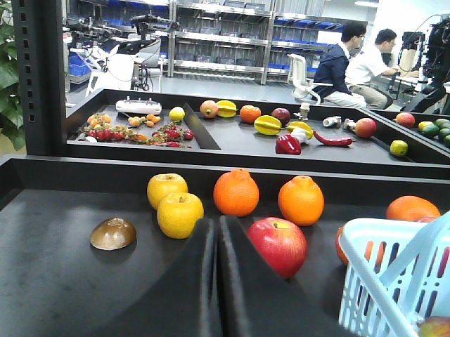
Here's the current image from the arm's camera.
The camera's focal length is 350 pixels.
How wide must the gripper open to fit around the pinkish-red apple at pixel (208,108)?
About 0.08 metres.
How far does the pinkish-red apple at pixel (208,108) lie from the point of view of this shot?
About 1.42 metres.
For this image, determine the depth of the dark red apple at pixel (278,240).
About 0.52 metres.
